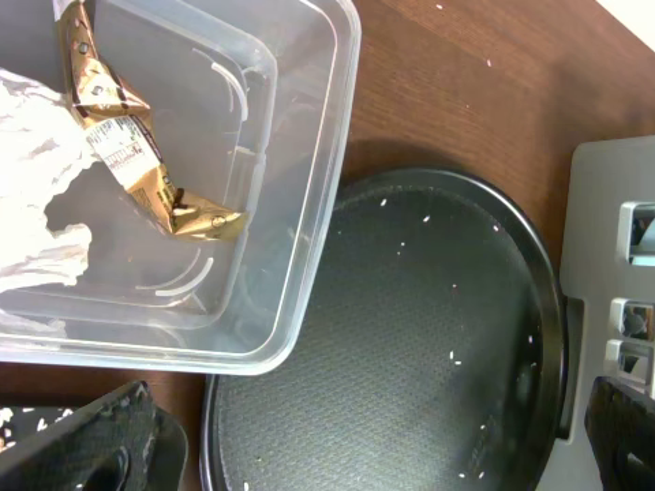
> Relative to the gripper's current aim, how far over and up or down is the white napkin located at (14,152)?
Left by 6.5 inches / up by 0.9 inches
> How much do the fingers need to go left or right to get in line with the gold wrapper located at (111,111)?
Left by 5.1 inches
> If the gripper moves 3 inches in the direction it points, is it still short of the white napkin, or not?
Yes
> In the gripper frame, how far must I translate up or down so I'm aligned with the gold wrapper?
Up by 1.4 inches
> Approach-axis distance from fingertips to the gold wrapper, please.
6.0 inches
